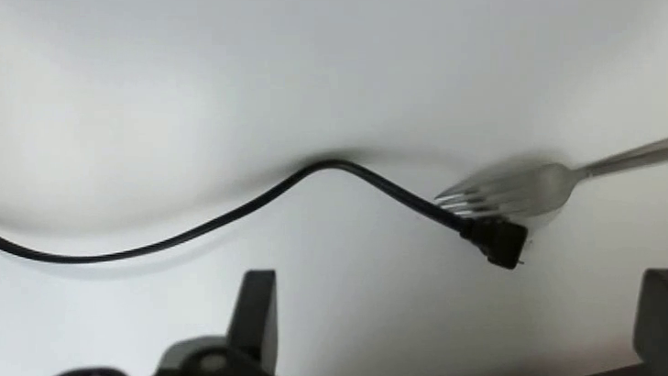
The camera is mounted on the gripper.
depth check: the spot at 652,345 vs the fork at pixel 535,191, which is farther fork at pixel 535,191
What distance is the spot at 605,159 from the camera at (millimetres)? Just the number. 372
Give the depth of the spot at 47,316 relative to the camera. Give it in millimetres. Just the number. 390
